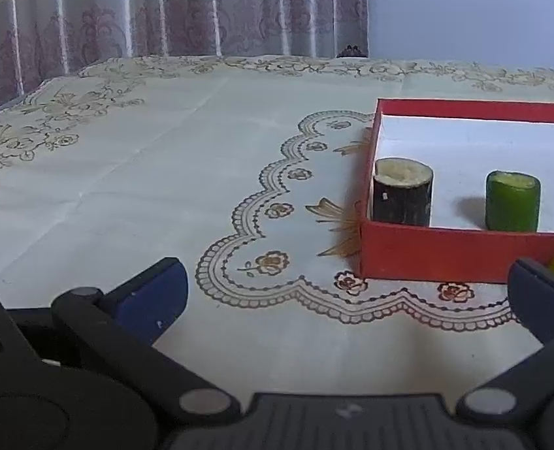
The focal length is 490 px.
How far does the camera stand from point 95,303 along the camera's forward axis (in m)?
0.104

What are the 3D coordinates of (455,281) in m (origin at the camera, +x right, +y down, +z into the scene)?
(0.088, 0.030, 0.232)

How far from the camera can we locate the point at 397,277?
24.0 centimetres

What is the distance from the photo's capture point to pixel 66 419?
60 millimetres

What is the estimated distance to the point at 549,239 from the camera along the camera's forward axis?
203 millimetres

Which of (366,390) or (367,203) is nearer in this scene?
(366,390)

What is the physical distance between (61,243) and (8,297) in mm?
56

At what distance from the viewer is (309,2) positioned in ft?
3.878

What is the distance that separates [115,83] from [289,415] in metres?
0.586

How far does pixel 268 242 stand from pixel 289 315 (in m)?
0.063

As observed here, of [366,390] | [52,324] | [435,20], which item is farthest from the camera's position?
[435,20]

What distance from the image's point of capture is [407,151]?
36.5cm

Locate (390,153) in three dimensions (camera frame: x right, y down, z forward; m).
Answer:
(0.087, -0.054, 0.364)

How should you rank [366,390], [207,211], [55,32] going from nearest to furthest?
[366,390] < [207,211] < [55,32]

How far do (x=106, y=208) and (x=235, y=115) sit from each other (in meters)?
0.187

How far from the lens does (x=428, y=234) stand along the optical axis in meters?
0.219

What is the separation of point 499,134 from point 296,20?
3.124ft

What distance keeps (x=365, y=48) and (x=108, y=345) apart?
1.385 meters

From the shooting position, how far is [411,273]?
0.236 meters

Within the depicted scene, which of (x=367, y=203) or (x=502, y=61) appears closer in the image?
(x=367, y=203)

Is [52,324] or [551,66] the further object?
[551,66]

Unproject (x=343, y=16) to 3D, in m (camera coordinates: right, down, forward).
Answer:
(0.180, -0.590, 1.282)

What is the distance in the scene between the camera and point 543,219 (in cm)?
26.8
